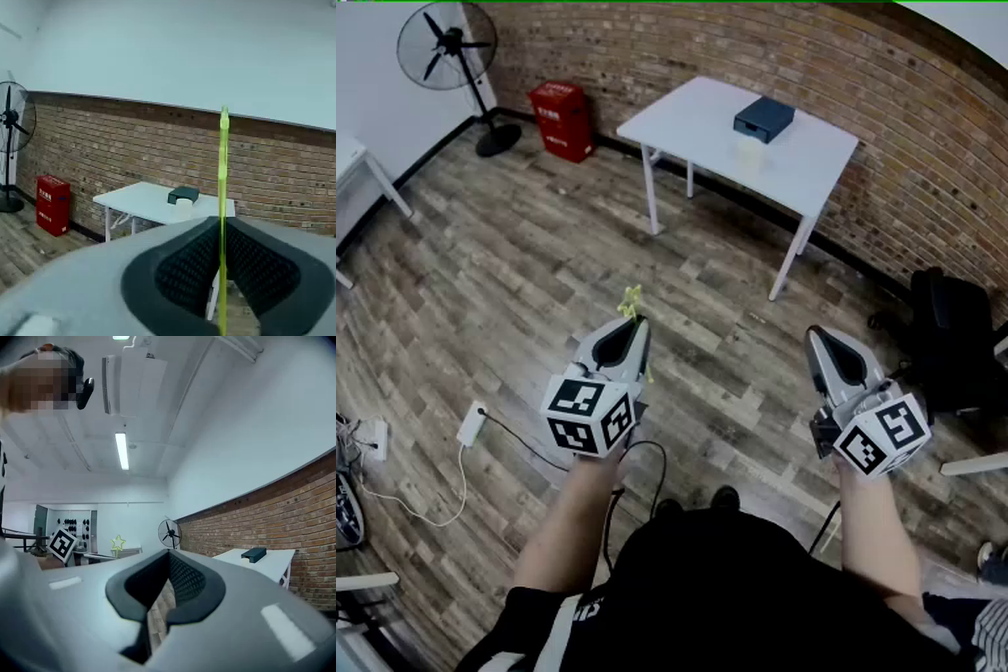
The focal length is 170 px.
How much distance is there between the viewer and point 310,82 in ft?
2.91

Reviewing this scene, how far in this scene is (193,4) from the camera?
1136 mm

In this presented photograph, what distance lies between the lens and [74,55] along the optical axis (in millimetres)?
1613

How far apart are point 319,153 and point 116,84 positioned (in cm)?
185.4

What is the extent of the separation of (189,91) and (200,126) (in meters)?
0.30

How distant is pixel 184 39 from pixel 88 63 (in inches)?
39.99

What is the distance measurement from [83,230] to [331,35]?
3.10 meters

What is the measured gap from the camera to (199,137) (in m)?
1.36

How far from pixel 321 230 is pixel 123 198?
1.58 meters

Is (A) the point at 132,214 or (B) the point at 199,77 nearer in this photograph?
(A) the point at 132,214

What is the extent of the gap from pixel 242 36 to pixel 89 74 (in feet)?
4.83

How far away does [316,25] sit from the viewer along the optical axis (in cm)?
77.4

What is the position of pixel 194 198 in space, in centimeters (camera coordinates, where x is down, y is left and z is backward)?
(20.6, -17.4, -116.2)

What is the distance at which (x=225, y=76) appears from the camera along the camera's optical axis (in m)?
1.11

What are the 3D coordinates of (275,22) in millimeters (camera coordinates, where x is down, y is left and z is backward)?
(-1216, -830, -908)

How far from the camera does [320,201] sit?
3.487 feet

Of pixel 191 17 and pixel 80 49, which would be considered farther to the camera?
pixel 80 49

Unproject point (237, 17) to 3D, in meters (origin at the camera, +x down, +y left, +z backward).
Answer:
(-1.270, -0.518, -1.017)

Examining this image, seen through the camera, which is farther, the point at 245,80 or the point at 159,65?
the point at 159,65

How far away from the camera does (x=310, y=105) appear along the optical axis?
2.994ft

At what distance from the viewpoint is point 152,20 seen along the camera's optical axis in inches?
50.49
